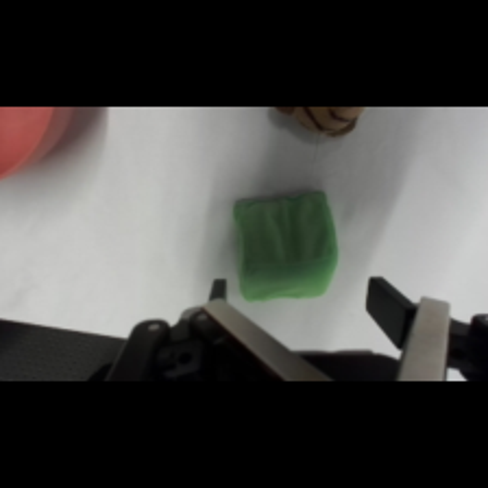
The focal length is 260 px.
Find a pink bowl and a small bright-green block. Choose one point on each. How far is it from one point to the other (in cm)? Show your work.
Pink bowl: at (27, 133), depth ≈ 20.2 cm
Small bright-green block: at (286, 247), depth ≈ 21.6 cm
Gap in the image plane ≈ 21.9 cm
Depth gap = 21.6 - 20.2 = 1.4 cm
Straight-line distance = sqrt(gap in the image plane^2 + depth gap^2) = sqrt(21.9^2 + 1.4^2) = 21.9 cm
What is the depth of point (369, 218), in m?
0.24
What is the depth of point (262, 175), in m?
0.22
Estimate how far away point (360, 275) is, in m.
0.26
